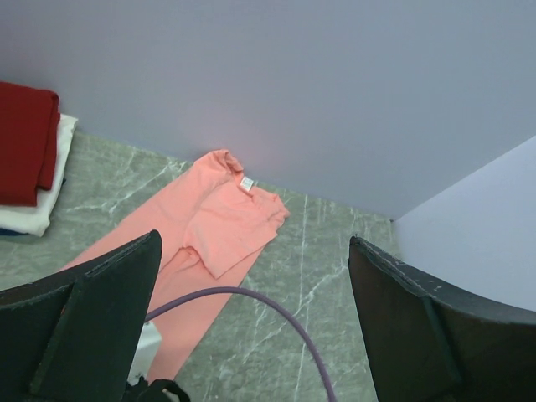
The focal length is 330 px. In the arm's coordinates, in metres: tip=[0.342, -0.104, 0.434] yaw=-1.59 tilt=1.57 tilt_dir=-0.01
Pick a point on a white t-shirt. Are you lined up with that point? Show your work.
White t-shirt: at (38, 213)
Where the gripper would land if lowered straight down: (96, 387)
Offset right in the picture ~ -0.149 m
Offset up in the picture ~ 0.189 m
Picture right, in the arm's axes = (cos(yaw), sin(yaw)) = (cos(-1.59), sin(-1.59)) = (-0.019, -1.000)
Picture up, in the arm's axes = (-sin(yaw), cos(yaw)) = (1.000, -0.019)
Move = offset right * picture right + offset up * picture up = -0.149 * (-0.019, -1.000) + 0.189 * (1.000, -0.019) = (0.192, 0.145) m
New position = tip + move = (0.342, -0.104) + (0.192, 0.145) = (0.534, 0.041) m
Length of the move = sqrt(0.192**2 + 0.145**2) = 0.241 m
Lined up (within 0.02 m)? 0.241 >= 0.02, so no
